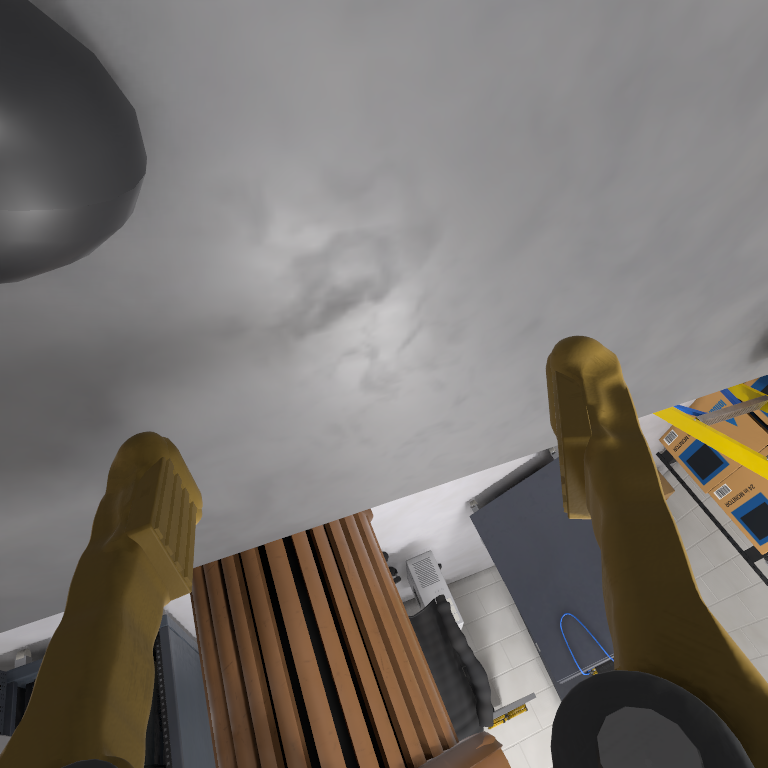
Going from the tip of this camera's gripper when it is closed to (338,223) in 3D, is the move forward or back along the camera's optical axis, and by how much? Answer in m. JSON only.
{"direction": "forward", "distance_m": 0.025}

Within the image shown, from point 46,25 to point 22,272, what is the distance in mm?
47

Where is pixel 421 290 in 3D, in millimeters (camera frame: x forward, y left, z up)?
(198, -15, 39)

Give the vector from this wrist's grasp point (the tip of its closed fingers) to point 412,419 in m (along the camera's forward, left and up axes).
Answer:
(0.138, -0.022, -0.008)

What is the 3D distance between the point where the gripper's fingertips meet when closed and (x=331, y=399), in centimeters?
9.8

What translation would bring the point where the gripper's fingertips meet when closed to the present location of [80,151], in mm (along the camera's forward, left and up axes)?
(-44, 52, 56)

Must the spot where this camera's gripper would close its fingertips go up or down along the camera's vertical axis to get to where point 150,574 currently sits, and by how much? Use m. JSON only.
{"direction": "down", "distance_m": 0.028}

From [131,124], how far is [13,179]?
0.030 m

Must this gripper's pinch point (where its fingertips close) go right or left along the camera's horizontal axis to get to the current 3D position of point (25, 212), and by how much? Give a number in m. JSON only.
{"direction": "left", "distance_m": 0.061}

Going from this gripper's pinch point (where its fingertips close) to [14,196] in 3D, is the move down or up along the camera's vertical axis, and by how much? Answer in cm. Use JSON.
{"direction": "up", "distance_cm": 4.6}

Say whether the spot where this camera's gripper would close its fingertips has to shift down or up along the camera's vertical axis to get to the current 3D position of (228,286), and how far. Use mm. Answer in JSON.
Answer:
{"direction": "up", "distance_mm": 45}

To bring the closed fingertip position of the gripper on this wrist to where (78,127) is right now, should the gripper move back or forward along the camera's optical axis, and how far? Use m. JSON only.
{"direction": "back", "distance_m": 0.045}

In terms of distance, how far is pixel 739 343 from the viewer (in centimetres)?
37.4

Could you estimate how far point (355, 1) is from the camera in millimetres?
116

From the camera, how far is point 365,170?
0.149m

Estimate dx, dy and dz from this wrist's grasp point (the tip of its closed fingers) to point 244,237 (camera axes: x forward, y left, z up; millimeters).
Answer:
(16, 38, 58)

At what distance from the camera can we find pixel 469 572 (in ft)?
12.974

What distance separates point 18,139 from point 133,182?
25 mm

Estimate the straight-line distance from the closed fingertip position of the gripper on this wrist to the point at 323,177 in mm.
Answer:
77

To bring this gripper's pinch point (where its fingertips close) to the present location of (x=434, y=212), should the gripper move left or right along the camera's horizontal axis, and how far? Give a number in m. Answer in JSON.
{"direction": "right", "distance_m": 0.024}
